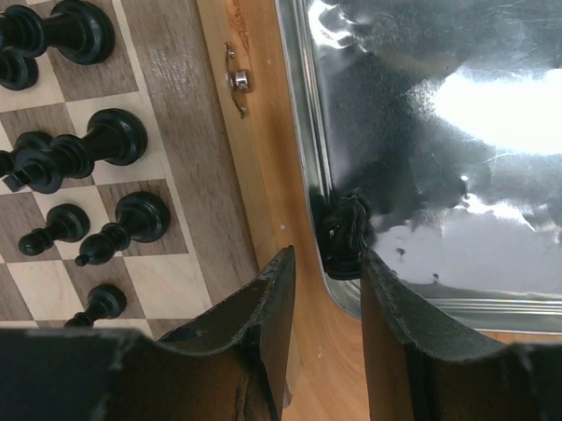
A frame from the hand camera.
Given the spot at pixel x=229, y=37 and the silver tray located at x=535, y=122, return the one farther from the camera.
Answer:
The spot at pixel x=229, y=37 is the more distant one.
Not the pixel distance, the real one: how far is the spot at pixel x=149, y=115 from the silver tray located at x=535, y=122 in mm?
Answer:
129 mm or so.
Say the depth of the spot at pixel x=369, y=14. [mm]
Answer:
126 mm from the camera.
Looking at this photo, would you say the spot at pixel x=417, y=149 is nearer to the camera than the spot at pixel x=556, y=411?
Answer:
no
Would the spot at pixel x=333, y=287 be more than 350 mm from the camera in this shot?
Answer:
no
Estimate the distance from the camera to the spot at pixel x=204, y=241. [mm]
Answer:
157 mm or so.
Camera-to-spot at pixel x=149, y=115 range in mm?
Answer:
About 142 mm from the camera.
